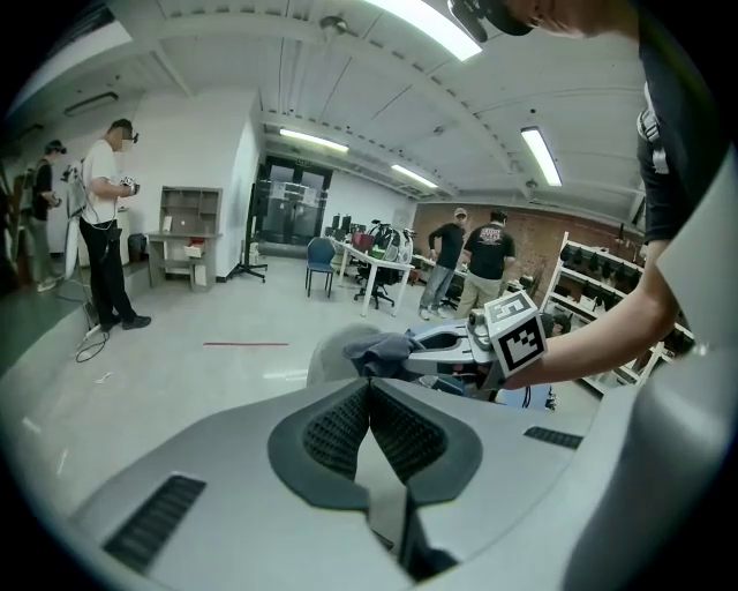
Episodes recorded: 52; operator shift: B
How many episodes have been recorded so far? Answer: So far, 52 episodes have been recorded.
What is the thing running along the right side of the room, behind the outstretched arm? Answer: It is a white shelving rack holding rows of dark items.
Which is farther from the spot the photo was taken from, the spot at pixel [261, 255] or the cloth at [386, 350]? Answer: The spot at pixel [261, 255]
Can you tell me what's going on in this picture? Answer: A wide fisheye view from a gripper shows a workshop-like room with several people standing around, tables and shelves, and someone's arm beside another gripper holding a grey-blue cloth.
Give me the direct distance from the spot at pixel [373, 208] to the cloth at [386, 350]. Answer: Approximately 5.68 metres
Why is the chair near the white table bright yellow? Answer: The chair near the white table is actually blue, not yellow.
